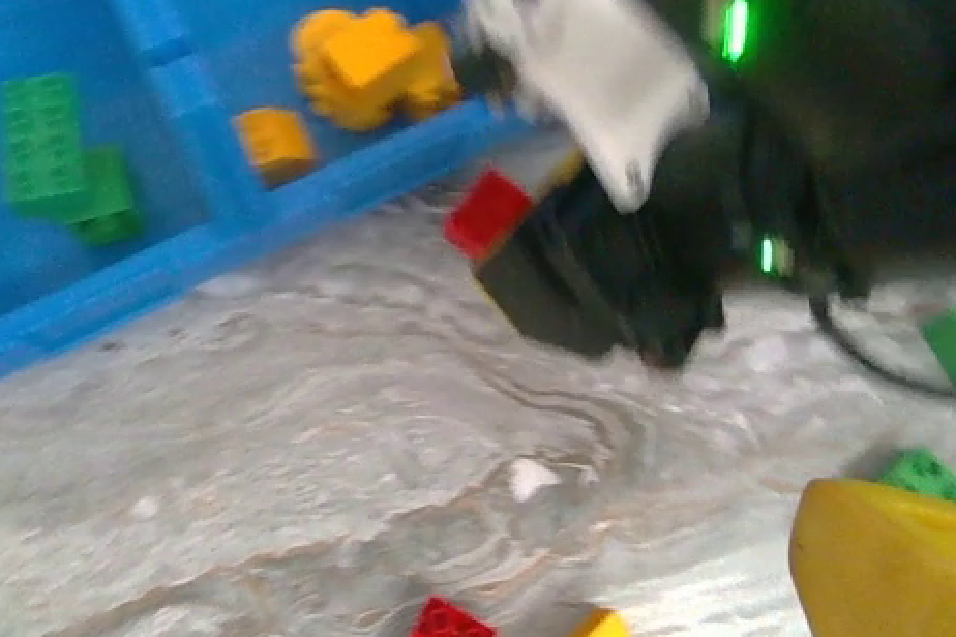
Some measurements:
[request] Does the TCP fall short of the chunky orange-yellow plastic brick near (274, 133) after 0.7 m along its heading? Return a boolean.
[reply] false
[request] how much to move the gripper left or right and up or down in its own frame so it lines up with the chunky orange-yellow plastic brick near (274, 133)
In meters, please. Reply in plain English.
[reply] Go 0.055 m to the left and 0.065 m down.
